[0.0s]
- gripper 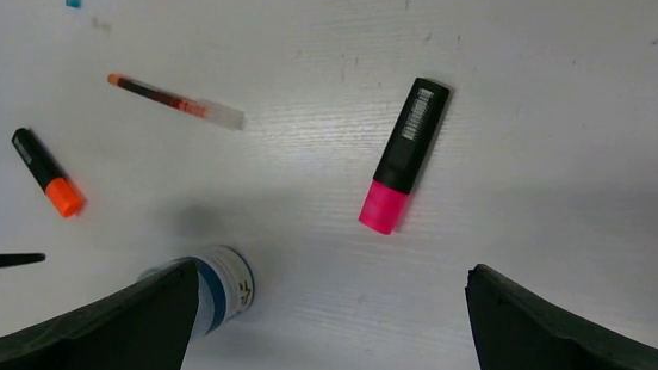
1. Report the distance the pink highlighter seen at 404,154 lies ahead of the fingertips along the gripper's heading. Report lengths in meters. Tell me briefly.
The axial distance from the jaws to the pink highlighter seen at 404,154 is 0.146 meters.
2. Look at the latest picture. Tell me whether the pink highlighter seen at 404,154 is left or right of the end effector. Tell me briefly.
Relative to my fingers, the pink highlighter seen at 404,154 is on my right.
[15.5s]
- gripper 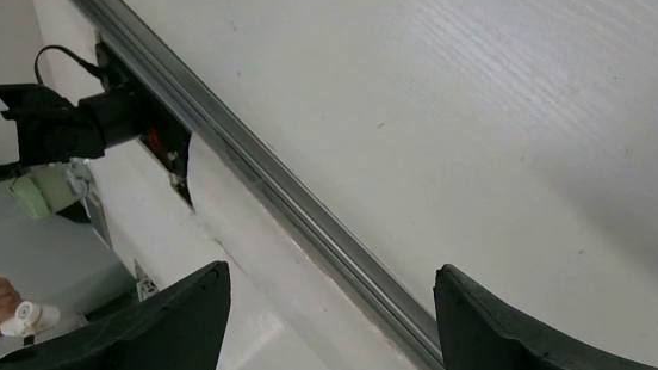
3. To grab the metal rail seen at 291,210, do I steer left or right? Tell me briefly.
For alignment with the metal rail seen at 291,210, the direction of travel is left.
